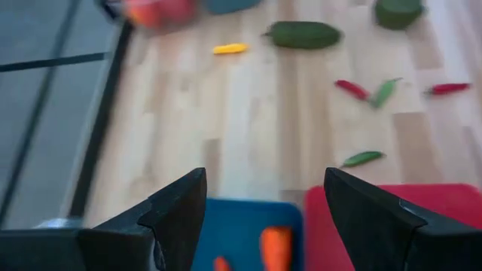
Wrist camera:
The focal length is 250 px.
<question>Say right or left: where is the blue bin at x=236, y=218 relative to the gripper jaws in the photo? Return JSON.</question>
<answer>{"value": "left"}</answer>
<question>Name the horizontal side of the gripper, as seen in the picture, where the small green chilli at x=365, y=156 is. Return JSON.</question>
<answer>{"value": "right"}</answer>
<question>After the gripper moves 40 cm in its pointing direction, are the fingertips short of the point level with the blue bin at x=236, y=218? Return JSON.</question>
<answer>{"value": false}</answer>
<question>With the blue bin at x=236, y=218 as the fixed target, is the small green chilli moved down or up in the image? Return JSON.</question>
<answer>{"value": "down"}</answer>
